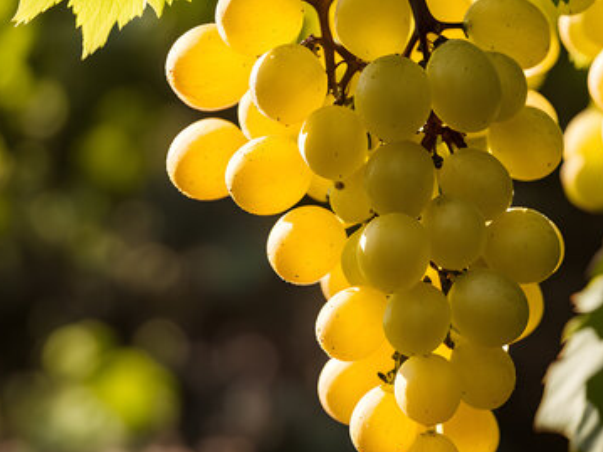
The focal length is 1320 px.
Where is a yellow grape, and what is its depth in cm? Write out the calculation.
Location: (464, 86)
Edge pixels: (449, 41), (477, 130)
Span in pixels = sqrt((477 - 449)^2 + (130 - 41)^2) = 93 px
Physical span ≈ 2.0 cm
Depth = focal length * physical span / span in pixels = 1320 * 2.0 / 93 = 28.4 cm
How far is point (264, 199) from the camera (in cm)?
30.5
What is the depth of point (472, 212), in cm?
29.1
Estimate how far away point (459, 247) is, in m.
0.29
